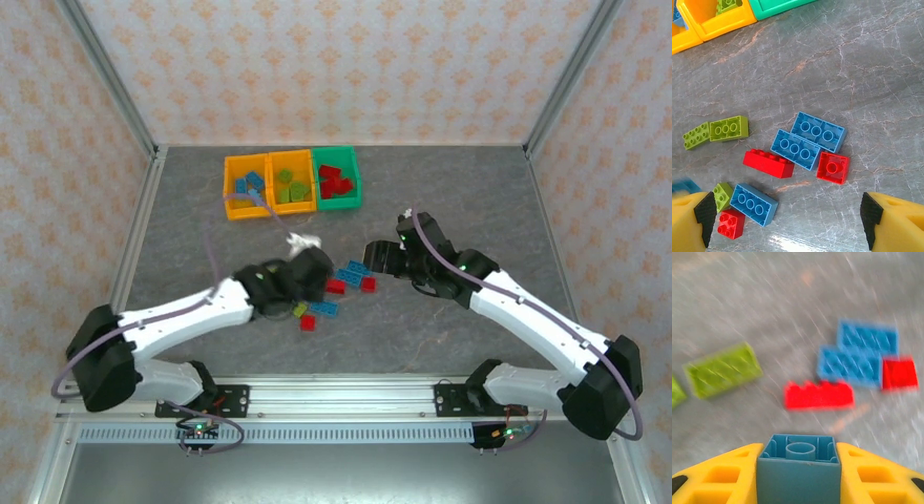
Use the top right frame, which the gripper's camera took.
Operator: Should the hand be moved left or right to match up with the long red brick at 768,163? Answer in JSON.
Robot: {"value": "left"}
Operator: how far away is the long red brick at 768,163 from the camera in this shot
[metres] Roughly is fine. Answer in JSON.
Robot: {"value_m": 0.27}
